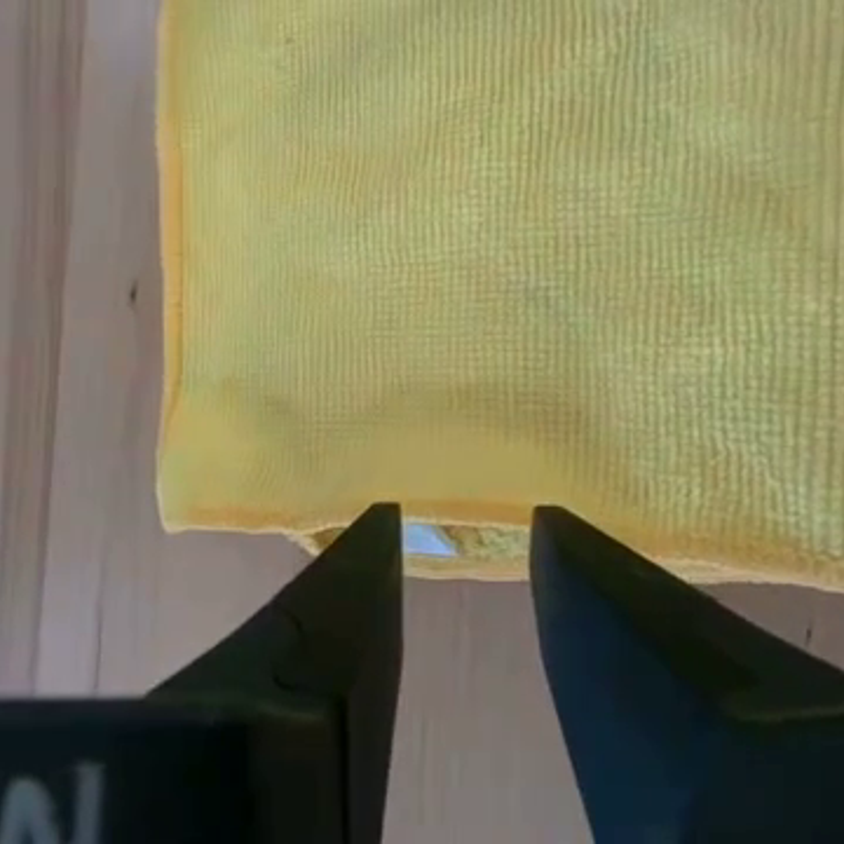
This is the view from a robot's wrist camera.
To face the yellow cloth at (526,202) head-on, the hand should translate 0.01 meters right and 0.04 meters up.
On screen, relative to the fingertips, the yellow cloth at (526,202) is higher.
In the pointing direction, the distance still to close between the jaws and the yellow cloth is 0.05 meters.
